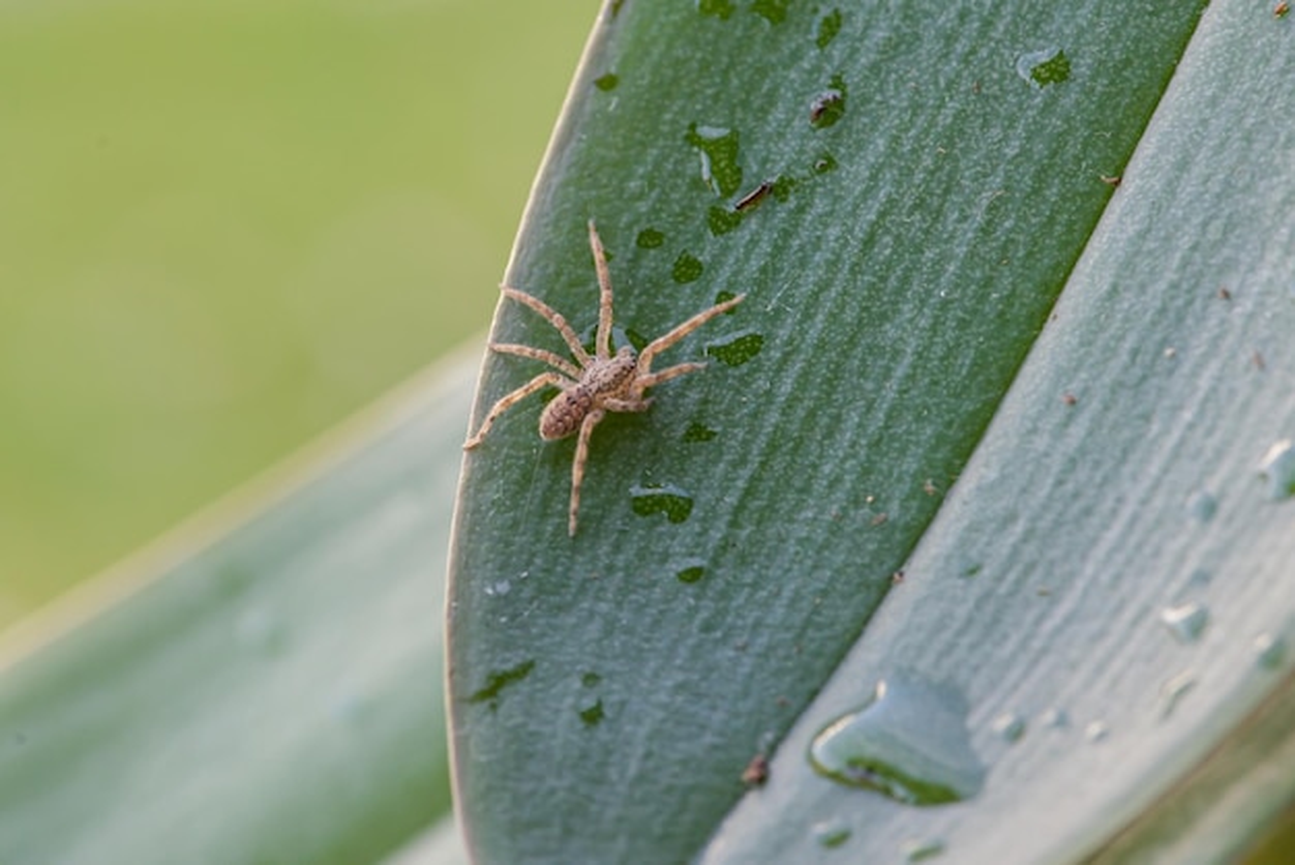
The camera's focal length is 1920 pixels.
real distance the water droplet seen at <902, 746> to the spot at pixel <1279, 181>: 1.5 in
depth at the spider seen at <592, 373>: 4.7 in
the water droplet seen at <902, 746> z-depth: 4.1 in
sensor-to-spot at pixel <1277, 520> distance: 3.9 in
the spot at pixel <1049, 81> → the spider seen at <592, 373> length: 1.3 in
range to the spot at pixel <1279, 181>: 4.1 in
